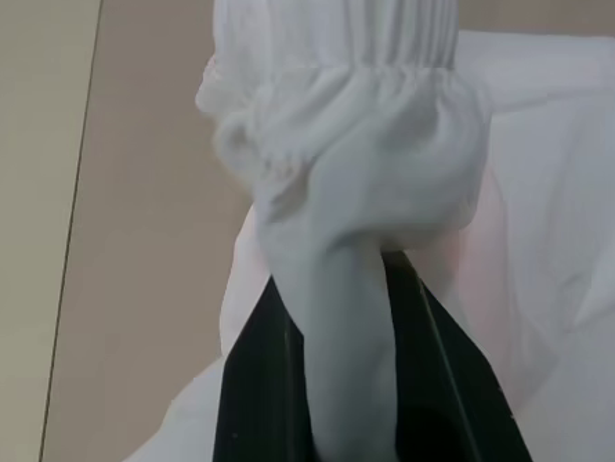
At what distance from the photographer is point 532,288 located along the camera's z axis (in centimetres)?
21.3

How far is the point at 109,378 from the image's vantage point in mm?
268

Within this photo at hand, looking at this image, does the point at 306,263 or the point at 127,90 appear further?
the point at 127,90

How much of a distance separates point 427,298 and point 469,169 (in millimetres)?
18

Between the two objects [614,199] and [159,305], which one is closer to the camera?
[614,199]

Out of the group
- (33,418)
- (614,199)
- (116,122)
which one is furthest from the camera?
(116,122)

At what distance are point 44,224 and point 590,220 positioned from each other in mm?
300

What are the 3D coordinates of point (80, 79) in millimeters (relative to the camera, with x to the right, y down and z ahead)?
(-167, -112, 389)

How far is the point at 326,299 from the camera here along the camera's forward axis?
6.1cm

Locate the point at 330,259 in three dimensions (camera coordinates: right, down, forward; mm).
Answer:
(3, 3, 62)

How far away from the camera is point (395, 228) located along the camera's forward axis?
0.213 feet

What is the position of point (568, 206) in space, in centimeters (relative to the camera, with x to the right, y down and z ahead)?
(10.5, -1.0, 22.4)

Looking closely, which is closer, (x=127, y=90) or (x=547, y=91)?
(x=547, y=91)

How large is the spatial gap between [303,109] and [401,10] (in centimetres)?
2.0

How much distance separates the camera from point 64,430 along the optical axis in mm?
264

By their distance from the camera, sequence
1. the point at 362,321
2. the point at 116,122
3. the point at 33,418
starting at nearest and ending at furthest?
the point at 362,321 → the point at 33,418 → the point at 116,122

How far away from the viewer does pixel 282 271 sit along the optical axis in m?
0.07

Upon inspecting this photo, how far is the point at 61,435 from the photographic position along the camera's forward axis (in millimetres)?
263

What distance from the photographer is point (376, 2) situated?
0.07m

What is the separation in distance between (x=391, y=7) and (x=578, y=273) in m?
0.17

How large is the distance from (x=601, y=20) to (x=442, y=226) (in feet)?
0.82

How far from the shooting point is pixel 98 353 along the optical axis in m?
0.28
